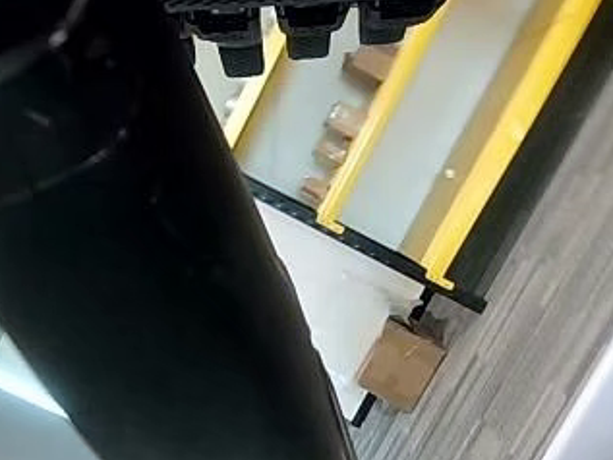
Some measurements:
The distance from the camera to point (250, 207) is 67 millimetres.
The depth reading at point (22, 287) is 56 millimetres.
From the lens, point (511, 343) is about 1455 millimetres away.
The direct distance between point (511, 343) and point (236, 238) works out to 1500 millimetres.
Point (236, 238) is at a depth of 64 millimetres.
